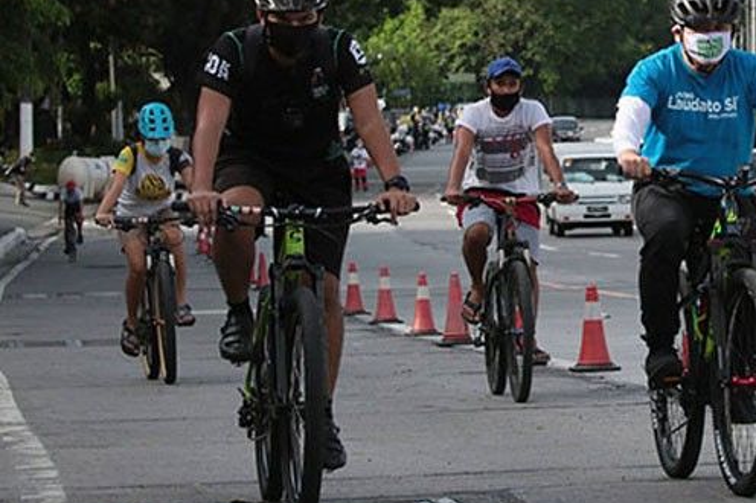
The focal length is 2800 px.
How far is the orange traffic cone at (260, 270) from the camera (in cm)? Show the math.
Edge pixels: (263, 251), (259, 290)
True span ≈ 40.1 cm
Span in the image = √((263 − 259)² + (290 − 251)²) = 39 px
Depth = focal length × true span ÷ span in the image = 2800 × 40.1 ÷ 39 = 2879.0 cm
